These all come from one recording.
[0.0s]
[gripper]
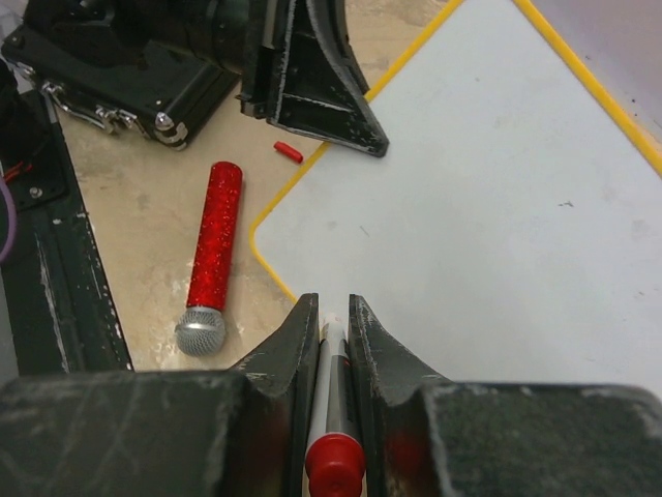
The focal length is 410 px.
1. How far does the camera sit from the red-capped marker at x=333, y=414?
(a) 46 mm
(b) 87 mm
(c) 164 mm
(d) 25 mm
b
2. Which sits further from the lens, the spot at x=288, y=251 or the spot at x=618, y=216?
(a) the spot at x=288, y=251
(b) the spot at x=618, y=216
a
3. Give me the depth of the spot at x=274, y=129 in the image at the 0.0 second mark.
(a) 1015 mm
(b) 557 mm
b
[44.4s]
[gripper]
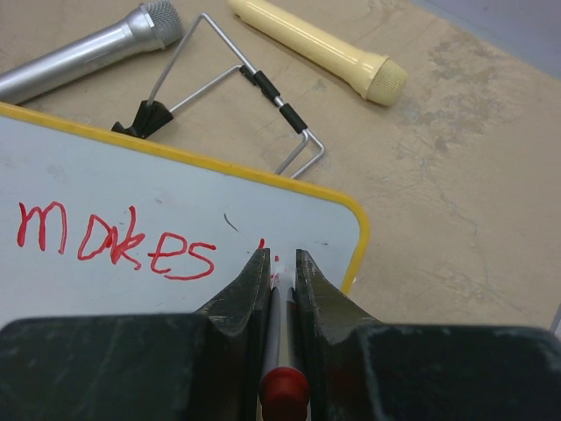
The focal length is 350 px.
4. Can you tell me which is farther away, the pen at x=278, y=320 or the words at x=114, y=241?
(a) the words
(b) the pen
a
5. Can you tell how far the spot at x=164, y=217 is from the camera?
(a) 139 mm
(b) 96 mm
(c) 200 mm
c
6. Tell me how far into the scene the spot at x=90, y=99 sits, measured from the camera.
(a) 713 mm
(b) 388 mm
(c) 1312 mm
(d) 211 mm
b
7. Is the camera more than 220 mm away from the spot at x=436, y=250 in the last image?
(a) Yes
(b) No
a
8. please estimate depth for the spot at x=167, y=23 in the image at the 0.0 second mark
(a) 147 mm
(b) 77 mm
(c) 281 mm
c
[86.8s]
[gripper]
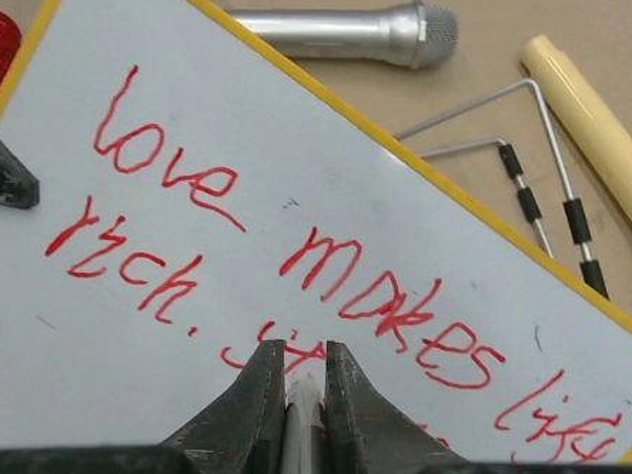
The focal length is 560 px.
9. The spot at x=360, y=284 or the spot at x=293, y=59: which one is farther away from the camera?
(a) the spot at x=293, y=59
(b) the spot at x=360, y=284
a
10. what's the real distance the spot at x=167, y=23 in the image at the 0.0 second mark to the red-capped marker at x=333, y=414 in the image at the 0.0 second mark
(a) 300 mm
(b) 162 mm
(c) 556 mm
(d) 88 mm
a
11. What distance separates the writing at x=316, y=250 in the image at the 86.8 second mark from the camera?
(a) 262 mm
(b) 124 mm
a
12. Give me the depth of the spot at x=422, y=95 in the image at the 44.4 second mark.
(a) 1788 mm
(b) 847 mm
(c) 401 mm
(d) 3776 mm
c
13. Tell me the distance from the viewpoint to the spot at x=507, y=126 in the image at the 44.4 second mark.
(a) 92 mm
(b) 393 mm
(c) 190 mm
b
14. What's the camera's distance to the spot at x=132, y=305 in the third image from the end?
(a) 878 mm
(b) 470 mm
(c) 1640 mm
b
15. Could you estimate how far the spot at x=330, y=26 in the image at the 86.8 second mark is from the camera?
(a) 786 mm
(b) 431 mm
b
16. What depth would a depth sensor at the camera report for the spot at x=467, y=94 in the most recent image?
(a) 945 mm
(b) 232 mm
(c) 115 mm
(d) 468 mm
d
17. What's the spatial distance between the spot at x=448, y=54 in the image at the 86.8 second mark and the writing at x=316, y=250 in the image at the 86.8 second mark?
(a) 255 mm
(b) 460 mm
a
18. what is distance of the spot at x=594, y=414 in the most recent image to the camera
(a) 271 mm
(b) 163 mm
a
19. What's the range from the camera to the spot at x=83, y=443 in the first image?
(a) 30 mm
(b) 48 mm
a
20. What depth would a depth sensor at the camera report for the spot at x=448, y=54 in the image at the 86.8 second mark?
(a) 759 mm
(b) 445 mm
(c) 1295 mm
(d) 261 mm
b
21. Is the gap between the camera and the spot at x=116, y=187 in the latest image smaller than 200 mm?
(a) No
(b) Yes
a
